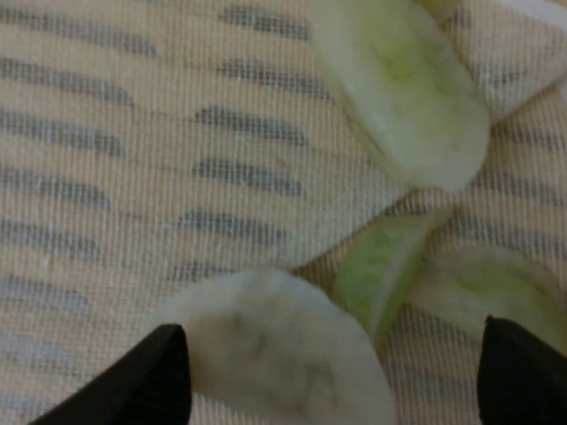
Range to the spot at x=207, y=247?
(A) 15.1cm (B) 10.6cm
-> A
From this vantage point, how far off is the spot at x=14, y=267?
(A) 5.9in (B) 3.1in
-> A
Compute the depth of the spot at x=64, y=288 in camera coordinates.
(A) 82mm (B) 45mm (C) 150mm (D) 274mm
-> C
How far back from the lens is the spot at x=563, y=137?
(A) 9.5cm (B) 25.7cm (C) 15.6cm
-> C
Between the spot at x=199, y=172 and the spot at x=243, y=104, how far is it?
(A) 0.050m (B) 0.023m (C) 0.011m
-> B
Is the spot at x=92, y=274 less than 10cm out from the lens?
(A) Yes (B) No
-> B
